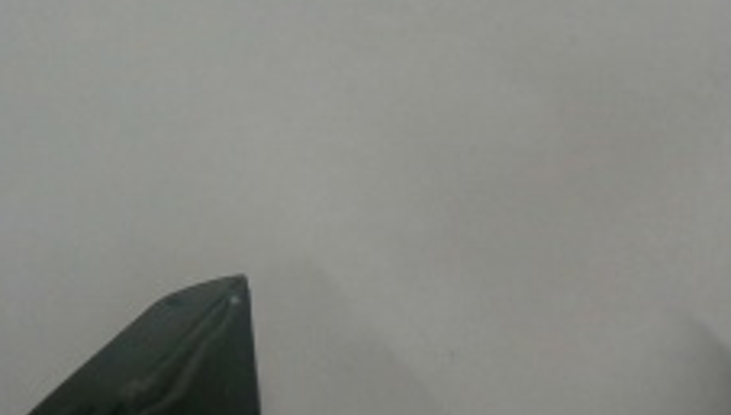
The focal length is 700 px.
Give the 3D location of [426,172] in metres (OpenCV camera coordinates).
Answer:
(0.012, -0.007, 0.136)

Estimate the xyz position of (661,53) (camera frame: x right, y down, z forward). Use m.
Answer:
(0.063, -0.033, 0.145)

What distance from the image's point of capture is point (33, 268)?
134mm

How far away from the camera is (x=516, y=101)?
0.142 m

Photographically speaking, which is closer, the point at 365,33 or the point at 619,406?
the point at 619,406

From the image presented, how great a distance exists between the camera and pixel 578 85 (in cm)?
14.3

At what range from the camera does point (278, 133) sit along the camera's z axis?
0.471ft

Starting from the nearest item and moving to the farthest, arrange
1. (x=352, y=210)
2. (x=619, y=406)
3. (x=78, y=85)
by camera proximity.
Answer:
(x=619, y=406) → (x=352, y=210) → (x=78, y=85)

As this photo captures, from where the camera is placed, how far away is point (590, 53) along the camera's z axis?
14.7 centimetres

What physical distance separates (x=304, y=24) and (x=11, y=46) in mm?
60

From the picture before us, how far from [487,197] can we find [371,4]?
54 mm

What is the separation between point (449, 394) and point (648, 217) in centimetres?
5.1

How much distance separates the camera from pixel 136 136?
0.146 metres

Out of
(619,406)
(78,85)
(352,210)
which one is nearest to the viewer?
(619,406)

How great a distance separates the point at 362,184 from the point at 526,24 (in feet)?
0.173

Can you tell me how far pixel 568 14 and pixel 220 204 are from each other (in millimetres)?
84

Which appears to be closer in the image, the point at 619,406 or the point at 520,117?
the point at 619,406

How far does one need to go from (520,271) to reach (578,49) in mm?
54

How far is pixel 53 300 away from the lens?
0.130 metres

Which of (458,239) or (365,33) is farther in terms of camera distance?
(365,33)

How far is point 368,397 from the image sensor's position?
0.116 m

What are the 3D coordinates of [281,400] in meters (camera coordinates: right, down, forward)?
(-0.014, 0.032, 0.117)

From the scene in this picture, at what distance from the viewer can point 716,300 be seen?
118mm
